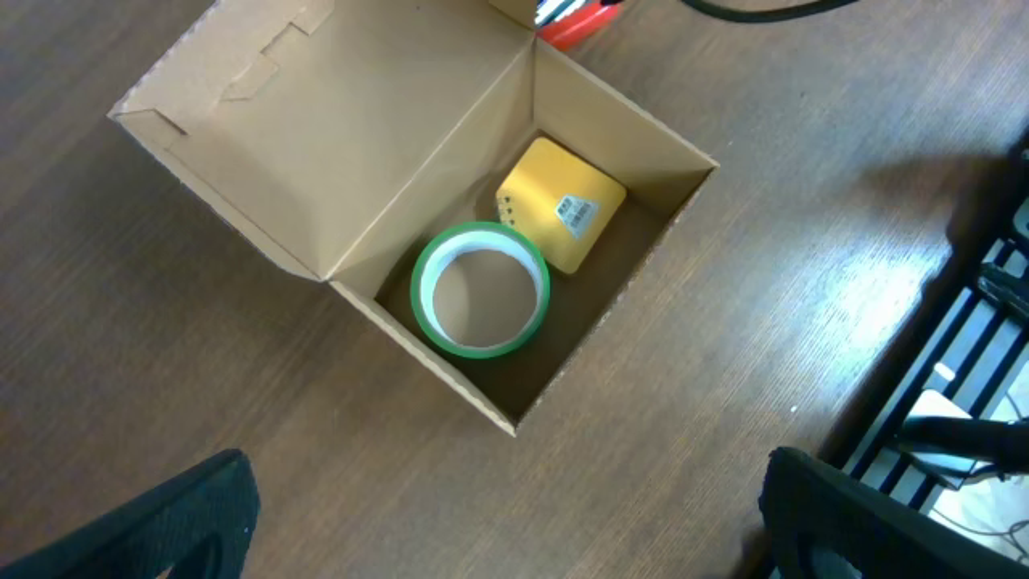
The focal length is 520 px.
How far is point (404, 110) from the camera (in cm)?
30.4
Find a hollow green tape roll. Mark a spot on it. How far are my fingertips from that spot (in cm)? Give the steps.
Where the fingertips would meet: at (510, 475), depth ~ 9.5 cm
Hollow green tape roll: at (476, 235), depth ~ 33.9 cm
Forward = object depth - fingertip depth = 33.9 - 9.5 = 24.4 cm
Right of the fingertips ~ -2.4 cm
Down from the fingertips ~ -6.9 cm
Total distance = sqrt(forward**2 + right**2 + down**2) = sqrt(24.4**2 + (-2.4)**2 + (-6.9)**2) = 25.5 cm
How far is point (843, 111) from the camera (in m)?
0.408
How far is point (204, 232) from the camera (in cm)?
39.6
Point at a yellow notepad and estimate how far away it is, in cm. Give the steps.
Position in the image: (558, 198)
Edges: (510, 174), (599, 233)
Apparent size = sqrt((599 - 510)**2 + (233 - 174)**2) = 107 px
Physical size ~ 7.8 cm
Depth = focal length * physical size / apparent size = 520 * 7.8 / 107 = 37.9 cm
